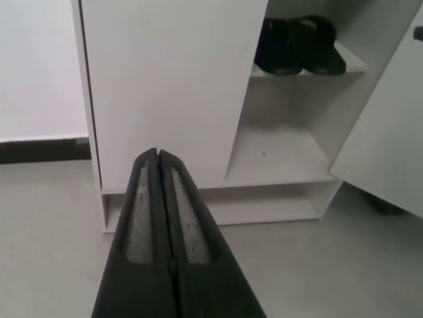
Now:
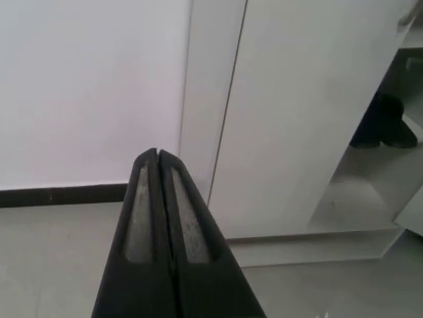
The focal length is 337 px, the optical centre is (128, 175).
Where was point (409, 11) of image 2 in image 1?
out of view
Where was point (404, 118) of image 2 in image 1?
[336, 45]
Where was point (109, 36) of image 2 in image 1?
out of view
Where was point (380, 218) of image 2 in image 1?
[316, 170]
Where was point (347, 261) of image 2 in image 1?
[285, 224]
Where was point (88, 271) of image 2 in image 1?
out of view
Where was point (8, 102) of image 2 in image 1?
out of view
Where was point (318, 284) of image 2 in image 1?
[247, 249]
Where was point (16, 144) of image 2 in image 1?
out of view
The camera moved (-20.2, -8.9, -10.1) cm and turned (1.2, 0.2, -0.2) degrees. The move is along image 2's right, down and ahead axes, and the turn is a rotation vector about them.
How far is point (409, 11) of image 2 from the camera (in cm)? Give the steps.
Same point in image 1: out of view, so can't triangulate
Estimated depth ≈ 42.4 cm
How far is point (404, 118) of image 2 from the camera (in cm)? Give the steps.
Same point in image 1: (336, 45)
Lens distortion: too large to triangulate
Estimated depth ≈ 66.5 cm
